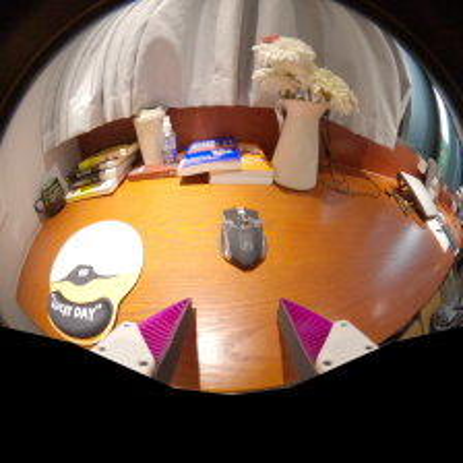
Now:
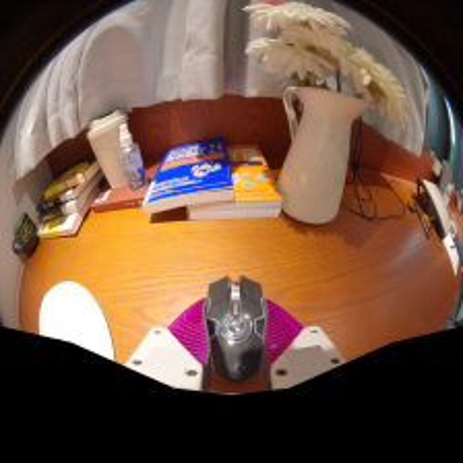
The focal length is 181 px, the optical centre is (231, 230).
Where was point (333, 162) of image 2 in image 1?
[306, 145]
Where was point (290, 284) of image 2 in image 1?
[279, 217]
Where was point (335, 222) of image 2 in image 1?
[314, 190]
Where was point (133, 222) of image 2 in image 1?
[165, 185]
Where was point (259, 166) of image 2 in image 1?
[258, 155]
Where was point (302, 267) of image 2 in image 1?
[288, 210]
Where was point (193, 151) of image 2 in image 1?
[210, 144]
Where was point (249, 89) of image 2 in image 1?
[252, 102]
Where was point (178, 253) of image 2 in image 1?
[202, 200]
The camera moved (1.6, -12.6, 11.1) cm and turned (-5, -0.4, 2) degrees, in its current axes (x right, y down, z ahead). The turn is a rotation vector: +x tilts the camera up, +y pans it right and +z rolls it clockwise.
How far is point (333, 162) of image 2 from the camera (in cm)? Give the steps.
Match in image 1: (306, 145)
Lens distortion: too large to triangulate
Estimated depth: about 21.6 cm
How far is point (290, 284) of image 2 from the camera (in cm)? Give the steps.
Match in image 1: (279, 217)
Lens distortion: small
Corrected for the turn = (279, 217) rotated by (5, 0.4, -2) degrees = (280, 199)
Parallax in y = 199 - 284 = -85 px
Pixels from centre = 199 - 230 = -31 px
Depth = (focal length * move down - pixels from centre * move ahead) / parallax = (181 * (-12.6) - (-31) * 11.1) / (-85) = (-2280.6 - (-344.1)) / (-85) = -1936.5 / (-85) = 22.8 cm
